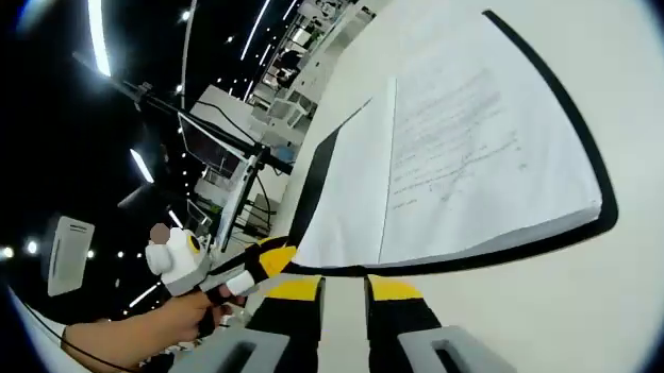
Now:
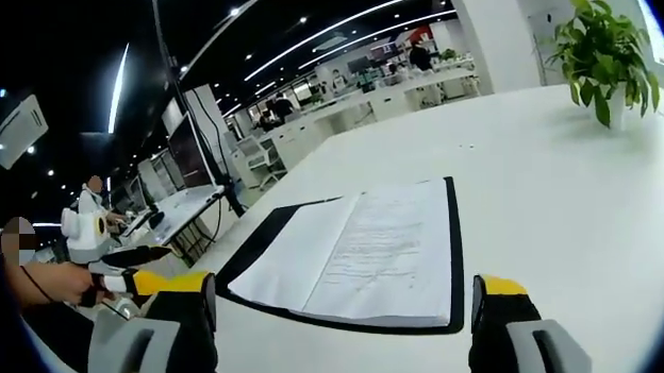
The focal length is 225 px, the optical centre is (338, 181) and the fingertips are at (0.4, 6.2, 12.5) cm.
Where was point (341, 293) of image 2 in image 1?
[423, 216]
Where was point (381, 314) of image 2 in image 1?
[495, 233]
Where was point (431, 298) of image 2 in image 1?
[565, 173]
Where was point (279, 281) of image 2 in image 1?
[342, 230]
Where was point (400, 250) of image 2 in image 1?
[478, 115]
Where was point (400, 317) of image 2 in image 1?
[527, 228]
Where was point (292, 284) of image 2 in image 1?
[358, 229]
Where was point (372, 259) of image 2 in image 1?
[447, 146]
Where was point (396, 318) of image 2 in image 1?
[520, 232]
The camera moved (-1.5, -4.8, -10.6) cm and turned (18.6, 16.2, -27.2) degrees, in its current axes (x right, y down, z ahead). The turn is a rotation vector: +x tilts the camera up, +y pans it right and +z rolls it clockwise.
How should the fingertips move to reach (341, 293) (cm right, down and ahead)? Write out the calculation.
Same point in image 1: (423, 216)
Lens distortion: too large to triangulate
Depth by eye ~ 27.0 cm
Right of the camera ~ 0.3 cm
Down from the camera ~ 14.8 cm
Offset = (right, down, depth) - fingertips = (0.3, 14.8, 27.0) - (0.4, 6.2, 12.5) = (-0.1, 8.6, 14.5) cm
Between the fingers? no
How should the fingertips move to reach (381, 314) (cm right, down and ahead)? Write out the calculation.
Same point in image 1: (495, 233)
Lens distortion: too large to triangulate
Depth by eye ~ 21.5 cm
Right of the camera ~ 4.7 cm
Down from the camera ~ 14.7 cm
Offset = (right, down, depth) - fingertips = (4.7, 14.7, 21.5) - (0.4, 6.2, 12.5) = (4.3, 8.5, 9.0) cm
Between the fingers? no
